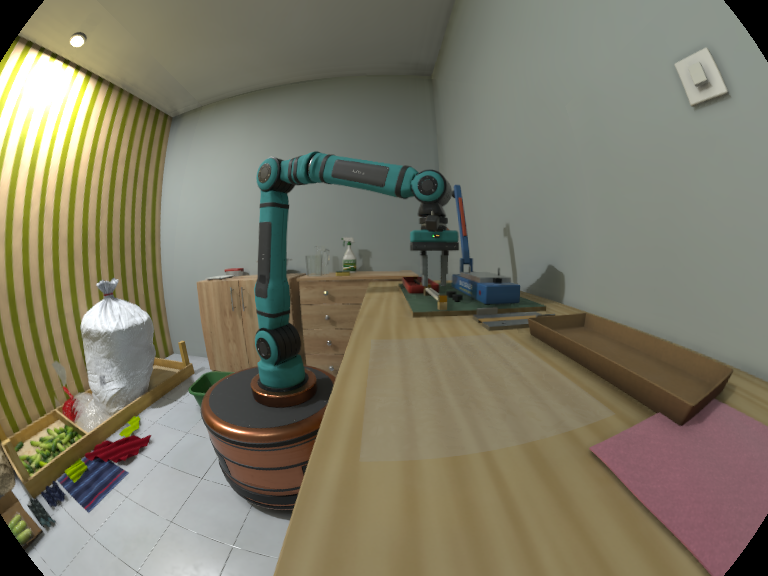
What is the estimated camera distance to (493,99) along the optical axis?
2.891 feet

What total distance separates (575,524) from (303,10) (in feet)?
7.261

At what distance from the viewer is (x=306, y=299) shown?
173.6 cm

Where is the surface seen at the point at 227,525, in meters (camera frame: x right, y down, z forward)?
(-0.589, 0.894, 0.600)

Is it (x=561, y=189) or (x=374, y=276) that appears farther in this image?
(x=374, y=276)

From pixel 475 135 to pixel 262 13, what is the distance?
161.5 centimetres

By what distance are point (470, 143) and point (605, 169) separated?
0.988m

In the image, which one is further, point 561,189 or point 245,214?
point 245,214

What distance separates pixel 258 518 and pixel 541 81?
1785 mm

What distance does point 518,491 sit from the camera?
11.1 cm

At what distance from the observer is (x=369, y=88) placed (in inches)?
75.00

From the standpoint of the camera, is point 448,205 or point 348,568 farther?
point 448,205

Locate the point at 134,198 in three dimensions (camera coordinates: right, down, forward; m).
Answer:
(-2.290, -0.822, 1.606)

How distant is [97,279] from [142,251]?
2.006 feet

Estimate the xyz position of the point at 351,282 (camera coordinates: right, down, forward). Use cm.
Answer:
(-21.0, -3.6, 172.4)

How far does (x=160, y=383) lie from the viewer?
141.1 cm

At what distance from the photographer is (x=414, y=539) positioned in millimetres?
90

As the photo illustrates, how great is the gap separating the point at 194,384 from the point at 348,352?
5.590ft

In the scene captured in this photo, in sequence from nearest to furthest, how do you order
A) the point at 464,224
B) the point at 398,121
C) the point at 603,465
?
the point at 603,465 < the point at 464,224 < the point at 398,121

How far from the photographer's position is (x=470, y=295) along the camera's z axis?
676mm

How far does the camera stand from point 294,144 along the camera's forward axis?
1.970 meters

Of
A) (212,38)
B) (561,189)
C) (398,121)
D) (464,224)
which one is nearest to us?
(561,189)

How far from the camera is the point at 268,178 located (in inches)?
29.96
